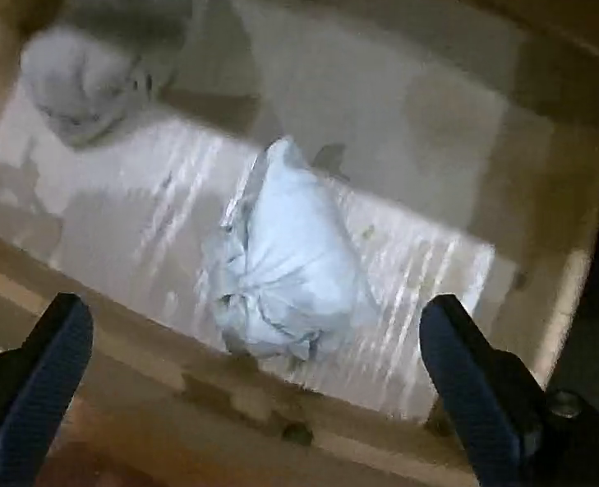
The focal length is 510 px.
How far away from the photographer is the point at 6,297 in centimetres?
21.6

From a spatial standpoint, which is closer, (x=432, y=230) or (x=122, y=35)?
(x=122, y=35)

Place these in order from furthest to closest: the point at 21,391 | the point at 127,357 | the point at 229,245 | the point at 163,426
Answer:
the point at 229,245, the point at 127,357, the point at 163,426, the point at 21,391

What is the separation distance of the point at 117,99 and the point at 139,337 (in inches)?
5.14

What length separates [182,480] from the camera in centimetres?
16.4

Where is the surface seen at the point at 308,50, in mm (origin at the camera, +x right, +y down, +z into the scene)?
(7, -117, 295)

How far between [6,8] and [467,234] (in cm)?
32.1

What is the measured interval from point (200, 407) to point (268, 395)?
5.0 centimetres

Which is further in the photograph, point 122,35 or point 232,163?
point 232,163

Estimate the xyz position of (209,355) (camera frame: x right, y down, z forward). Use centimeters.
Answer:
(-4.9, 6.3, 27.3)

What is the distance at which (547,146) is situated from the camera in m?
0.280

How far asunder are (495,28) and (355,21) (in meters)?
0.095

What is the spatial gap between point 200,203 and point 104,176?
0.062m

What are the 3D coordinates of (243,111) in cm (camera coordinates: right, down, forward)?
(-3.3, -7.8, 29.3)

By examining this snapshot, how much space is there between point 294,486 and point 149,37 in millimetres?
219

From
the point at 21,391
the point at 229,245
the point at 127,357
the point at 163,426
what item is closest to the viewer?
the point at 21,391

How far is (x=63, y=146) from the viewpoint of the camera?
11.46 inches

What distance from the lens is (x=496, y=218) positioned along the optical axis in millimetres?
292

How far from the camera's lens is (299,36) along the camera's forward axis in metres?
0.295

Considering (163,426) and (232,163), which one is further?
(232,163)

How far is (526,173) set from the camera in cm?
29.2

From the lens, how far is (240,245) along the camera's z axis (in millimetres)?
279

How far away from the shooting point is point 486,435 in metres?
0.083
